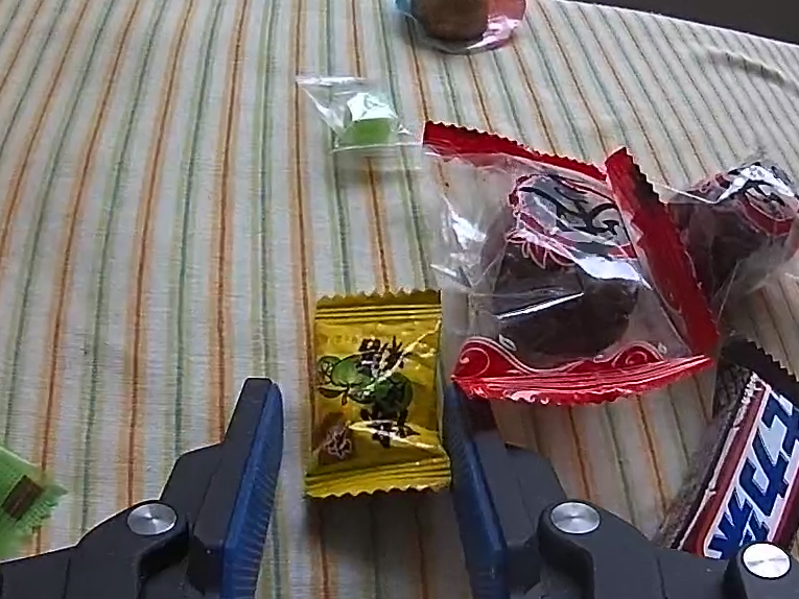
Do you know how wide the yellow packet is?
2.4 centimeters
